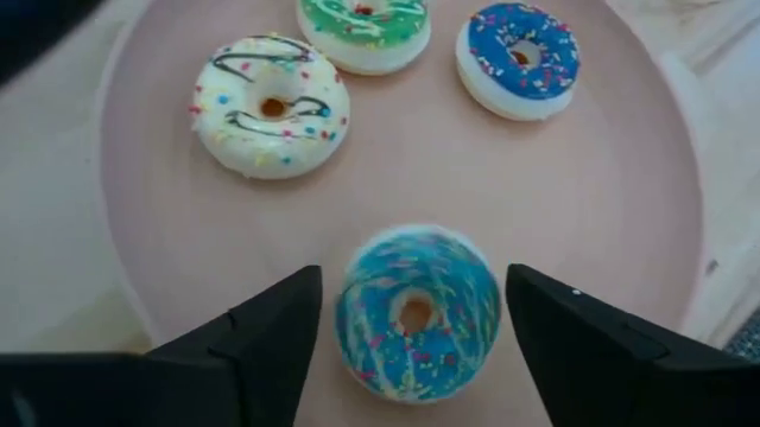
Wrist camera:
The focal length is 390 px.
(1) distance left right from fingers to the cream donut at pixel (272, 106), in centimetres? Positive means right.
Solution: -4.4
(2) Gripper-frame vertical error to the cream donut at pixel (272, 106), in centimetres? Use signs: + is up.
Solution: +4.7
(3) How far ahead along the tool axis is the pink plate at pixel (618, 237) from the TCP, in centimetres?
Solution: 3.1
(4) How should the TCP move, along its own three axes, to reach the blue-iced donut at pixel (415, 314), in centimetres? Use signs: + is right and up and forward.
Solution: [-0.1, -0.5, -0.7]
